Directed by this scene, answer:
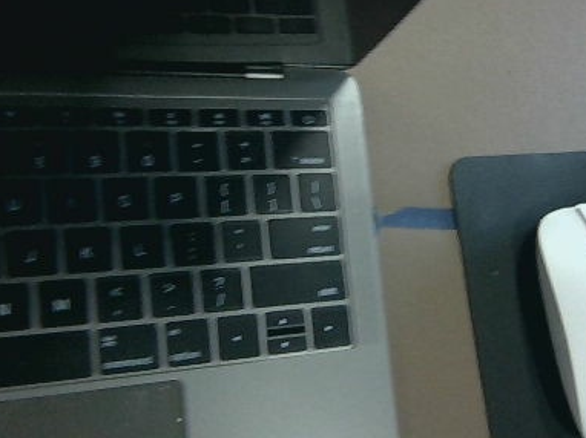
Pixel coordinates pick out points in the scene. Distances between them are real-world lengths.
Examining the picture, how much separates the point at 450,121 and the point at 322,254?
9.2 cm

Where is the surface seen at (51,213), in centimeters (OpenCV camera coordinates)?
(-9.0, -0.2, 27.7)

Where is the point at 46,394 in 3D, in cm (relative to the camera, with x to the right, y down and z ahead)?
(-8.7, 6.2, 27.0)

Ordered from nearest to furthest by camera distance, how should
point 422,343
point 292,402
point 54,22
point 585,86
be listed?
1. point 54,22
2. point 292,402
3. point 422,343
4. point 585,86

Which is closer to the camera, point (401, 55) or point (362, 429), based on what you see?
point (362, 429)

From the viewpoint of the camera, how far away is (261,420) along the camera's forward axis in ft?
0.948

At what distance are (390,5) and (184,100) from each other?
97 mm

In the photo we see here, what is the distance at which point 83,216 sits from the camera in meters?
0.280

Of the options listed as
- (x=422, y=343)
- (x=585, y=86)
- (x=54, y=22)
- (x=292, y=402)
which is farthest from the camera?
(x=585, y=86)

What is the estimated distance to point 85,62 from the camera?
28.4cm

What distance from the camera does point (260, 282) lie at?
295 millimetres

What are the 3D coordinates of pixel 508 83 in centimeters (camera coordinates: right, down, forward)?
(10.7, -6.8, 34.4)

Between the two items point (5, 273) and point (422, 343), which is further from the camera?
point (422, 343)

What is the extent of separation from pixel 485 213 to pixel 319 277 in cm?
8.7

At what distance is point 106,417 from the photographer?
0.900 ft

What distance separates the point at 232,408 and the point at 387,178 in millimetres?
118

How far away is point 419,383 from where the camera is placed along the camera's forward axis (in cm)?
31.1

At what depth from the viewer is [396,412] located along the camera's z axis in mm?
307

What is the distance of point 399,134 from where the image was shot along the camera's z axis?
1.065ft

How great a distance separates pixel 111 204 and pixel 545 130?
8.25 inches

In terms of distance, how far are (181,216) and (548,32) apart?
0.692 feet

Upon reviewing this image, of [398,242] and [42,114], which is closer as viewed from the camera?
[42,114]

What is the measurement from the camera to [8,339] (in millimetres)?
268
